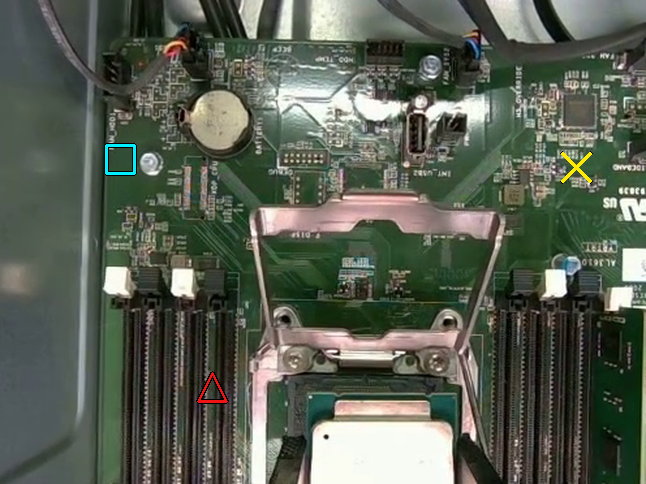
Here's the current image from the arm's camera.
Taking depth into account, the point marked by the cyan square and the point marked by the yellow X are sixteen centimetres apart.
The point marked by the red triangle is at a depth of seventeen centimetres.
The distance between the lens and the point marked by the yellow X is seventeen centimetres.
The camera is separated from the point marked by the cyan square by eighteen centimetres.
